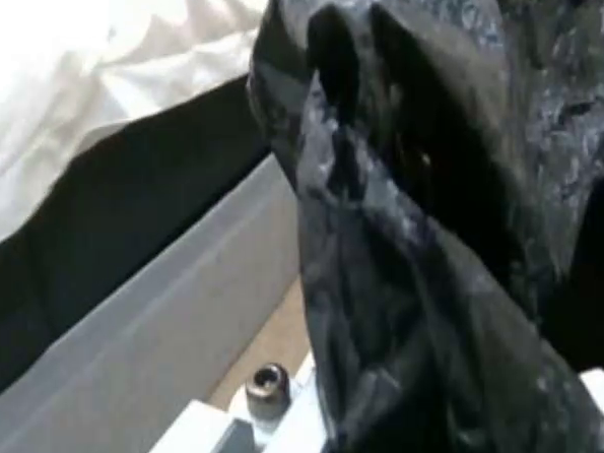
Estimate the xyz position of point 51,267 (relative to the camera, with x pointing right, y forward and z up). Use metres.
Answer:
(-0.226, 0.486, -0.029)

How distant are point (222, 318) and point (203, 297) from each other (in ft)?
0.183

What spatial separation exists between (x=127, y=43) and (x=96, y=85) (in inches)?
1.62

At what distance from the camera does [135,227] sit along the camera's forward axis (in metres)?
0.570

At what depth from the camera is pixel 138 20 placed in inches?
17.81

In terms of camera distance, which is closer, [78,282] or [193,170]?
[78,282]

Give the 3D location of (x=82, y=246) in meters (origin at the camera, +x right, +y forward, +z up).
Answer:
(-0.209, 0.512, -0.015)

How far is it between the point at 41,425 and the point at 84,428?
50 millimetres

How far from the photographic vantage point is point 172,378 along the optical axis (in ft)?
2.047

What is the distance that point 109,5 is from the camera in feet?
1.393

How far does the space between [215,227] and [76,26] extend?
300 millimetres

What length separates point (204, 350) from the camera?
2.195 feet

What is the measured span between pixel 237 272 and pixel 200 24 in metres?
0.275

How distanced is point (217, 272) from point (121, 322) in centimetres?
14.4

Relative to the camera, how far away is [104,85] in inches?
17.33

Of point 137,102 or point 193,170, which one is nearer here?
point 137,102

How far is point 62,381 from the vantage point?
1.629 feet

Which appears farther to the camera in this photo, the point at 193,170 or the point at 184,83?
the point at 193,170

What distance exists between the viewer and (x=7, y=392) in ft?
1.542

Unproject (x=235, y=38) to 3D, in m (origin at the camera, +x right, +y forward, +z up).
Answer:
(-0.072, 0.570, 0.157)

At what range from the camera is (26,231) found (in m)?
0.456
